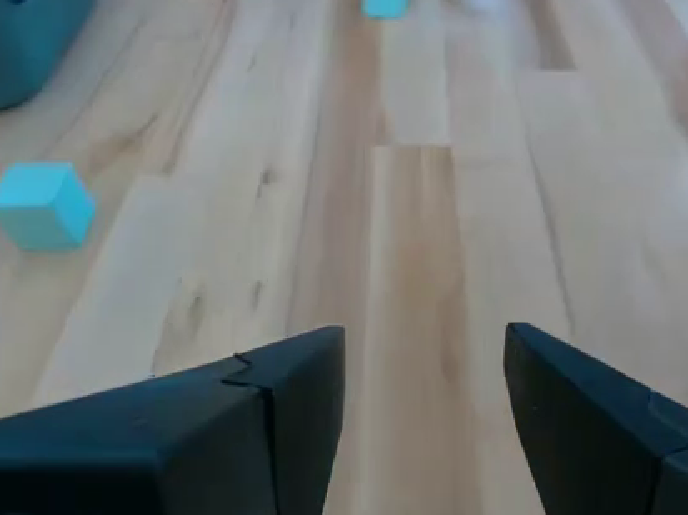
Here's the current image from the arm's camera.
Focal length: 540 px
**Question:** For lining up with the little cyan cube at pixel (x=40, y=205), which lateral direction is correct for the gripper?
A. right B. left
**Answer:** B. left

**Question:** Does 300 mm of forward motion overshoot the little cyan cube at pixel (x=40, y=205), in terms of where the gripper's fingertips end up?
A. No B. Yes
**Answer:** B. Yes

